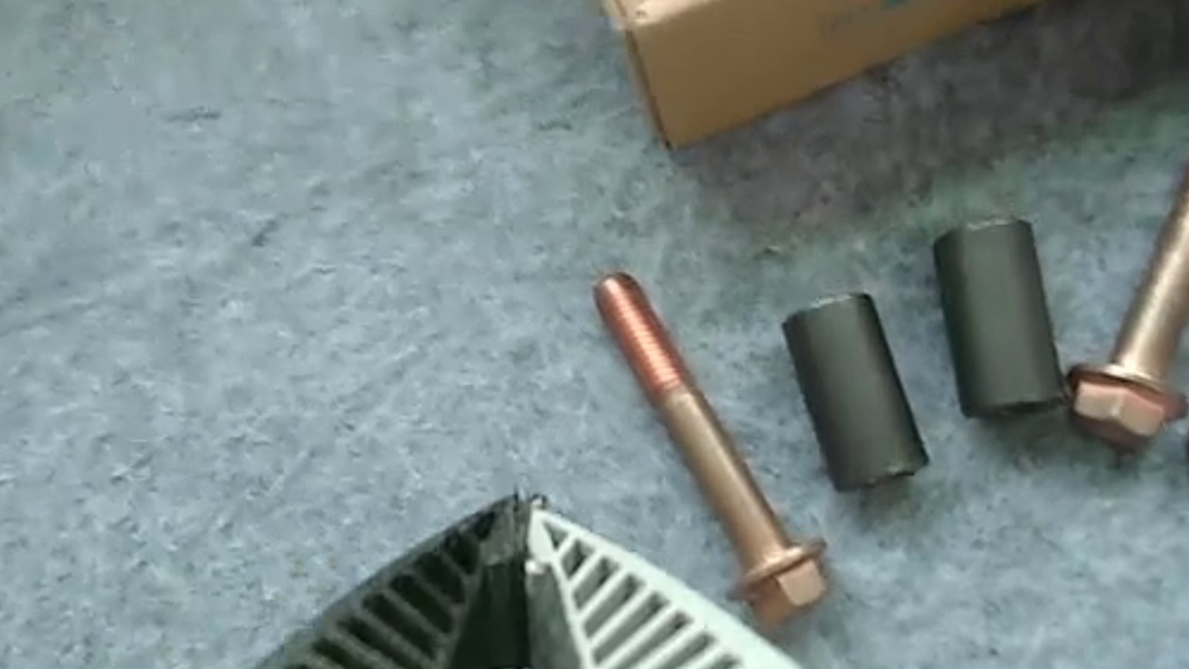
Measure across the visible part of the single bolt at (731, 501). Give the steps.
Physical size ~ 7.1 cm
Opposite edges: (598, 309), (805, 607)
Size in pixels = sqrt((805 - 598)**2 + (607 - 309)**2) = 363 px
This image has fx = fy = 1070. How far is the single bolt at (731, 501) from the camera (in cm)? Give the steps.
Depth = focal length * physical size / size in pixels = 1070 * 7.1 / 363 = 20.9 cm
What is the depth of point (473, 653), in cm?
11.2
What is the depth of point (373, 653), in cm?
10.0
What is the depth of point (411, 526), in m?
0.222
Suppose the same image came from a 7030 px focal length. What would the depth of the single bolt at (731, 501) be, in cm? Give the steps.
Depth = focal length * physical size / size in pixels = 7030 * 7.1 / 363 = 137.5 cm
